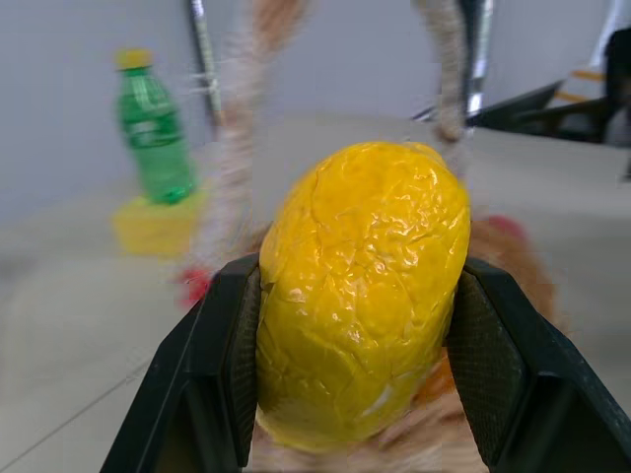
Input: What's the camera's distance to pixel (459, 267)?
1: 81 millimeters
2: 147 millimeters
Output: 1: 81 millimeters
Input: What's the camera's distance to pixel (379, 318)?
1: 121 millimeters
2: 72 millimeters
Output: 2: 72 millimeters
Input: What's the camera's distance to pixel (337, 204)?
1: 135 millimeters
2: 80 millimeters
3: 385 millimeters
4: 228 millimeters
Output: 2: 80 millimeters
Input: What's the camera's distance to pixel (279, 421)?
1: 18 millimeters
2: 38 millimeters
3: 81 millimeters
4: 174 millimeters
Output: 3: 81 millimeters
Input: What's the camera's distance to pixel (268, 383)?
1: 171 millimeters
2: 373 millimeters
3: 78 millimeters
Output: 3: 78 millimeters
Input: What's the camera's distance to pixel (321, 409)?
1: 167 millimeters
2: 76 millimeters
3: 35 millimeters
4: 365 millimeters
Output: 2: 76 millimeters
